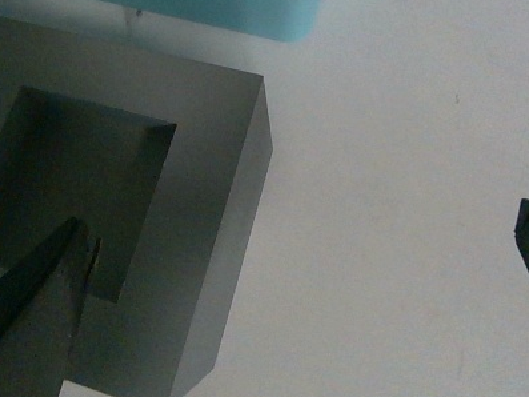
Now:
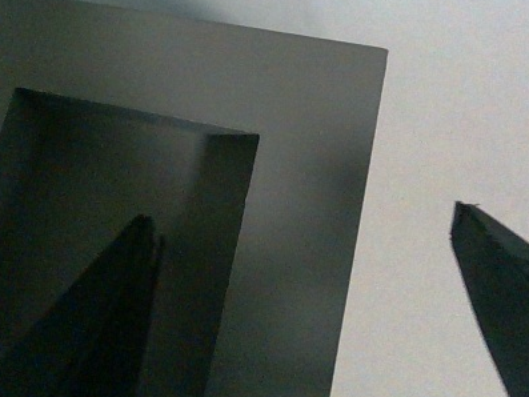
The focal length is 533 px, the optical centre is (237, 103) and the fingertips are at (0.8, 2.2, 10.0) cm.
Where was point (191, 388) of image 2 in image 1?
[111, 296]
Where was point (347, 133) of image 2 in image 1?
[230, 128]
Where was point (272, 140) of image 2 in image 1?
[183, 129]
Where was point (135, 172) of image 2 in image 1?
[97, 144]
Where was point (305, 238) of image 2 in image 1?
[196, 193]
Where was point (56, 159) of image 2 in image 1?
[44, 133]
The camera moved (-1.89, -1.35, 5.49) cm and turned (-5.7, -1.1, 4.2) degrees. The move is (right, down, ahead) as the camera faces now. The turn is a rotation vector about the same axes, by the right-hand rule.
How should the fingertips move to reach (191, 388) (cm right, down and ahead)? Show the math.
In image 1: (111, 296)
Lens distortion: small
With the camera's turn undone = (111, 296) rotated by (5.7, 1.1, -4.2) degrees = (137, 245)
Disparity in y = 245 − 388 = -143 px
Pixels from centre = 245 − 103 = 142 px
Depth = (focal length × move down − pixels from centre × move ahead) / disparity = (533 × (-1.35) − 142 × 5.49) / (-143) = (-719.55 − 779.58) / (-143) = -1499.13 / (-143) = 10.5 cm
Right of the camera = (x − centre x) × depth / focal length = (191 − 237) × 10.5 / 533 = -0.9 cm
Down from the camera = (y − centre y) × depth / focal length = (388 − 103) × 10.5 / 533 = 5.6 cm
From the fingertips = (right, down, depth) − fingertips = (-0.9, 5.6, 10.5) − (0.8, 2.2, 10.0) = (-1.7, 3.4, 0.5) cm
If I closed now, would that point be between the fingertips? no
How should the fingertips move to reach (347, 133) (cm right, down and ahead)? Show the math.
In image 1: (230, 128)
Lens distortion: small
With the camera's turn undone = (230, 128) rotated by (5.7, 1.1, -4.2) degrees = (240, 75)
Disparity in x = 240 − 347 = -107 px
Pixels from centre = 240 − 237 = 3 px
Depth = (focal length × move right − pixels from centre × move ahead) / disparity = (533 × (-1.89) − 3 × 5.49) / (-107) = (-1007.37 − 16.47) / (-107) = -1023.84 / (-107) = 9.6 cm
Right of the camera = (x − centre x) × depth / focal length = (347 − 237) × 9.6 / 533 = 2.0 cm
Down from the camera = (y − centre y) × depth / focal length = (133 − 103) × 9.6 / 533 = 0.5 cm
From the fingertips = (right, down, depth) − fingertips = (2.0, 0.5, 9.6) − (0.8, 2.2, 10.0) = (1.2, -1.7, -0.4) cm
If I closed now, would that point be between the fingertips? maybe
